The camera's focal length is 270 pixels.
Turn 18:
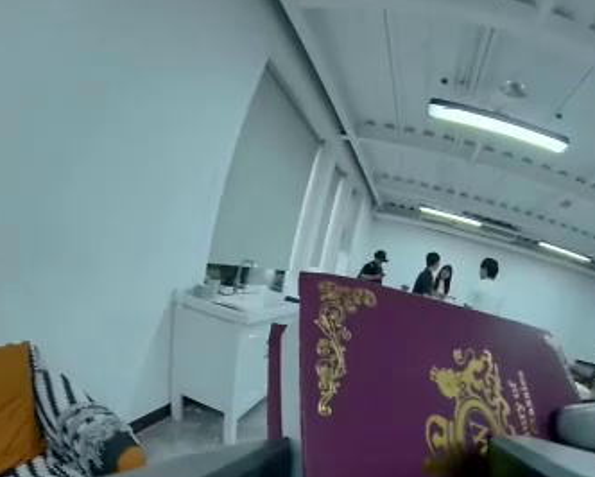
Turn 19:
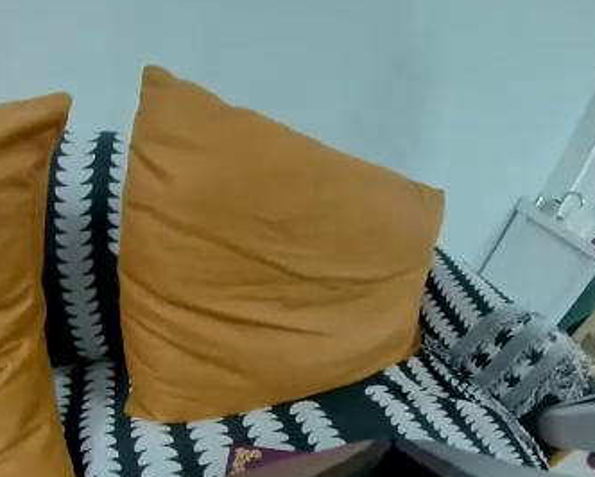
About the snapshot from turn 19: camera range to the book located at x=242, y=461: 21 centimetres
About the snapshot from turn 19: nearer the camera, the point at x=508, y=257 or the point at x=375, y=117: The point at x=375, y=117
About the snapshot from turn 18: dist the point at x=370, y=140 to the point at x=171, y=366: 306 centimetres
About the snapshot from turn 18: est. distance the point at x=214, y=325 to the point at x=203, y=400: 47 centimetres
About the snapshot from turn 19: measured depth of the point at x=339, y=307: 36 centimetres
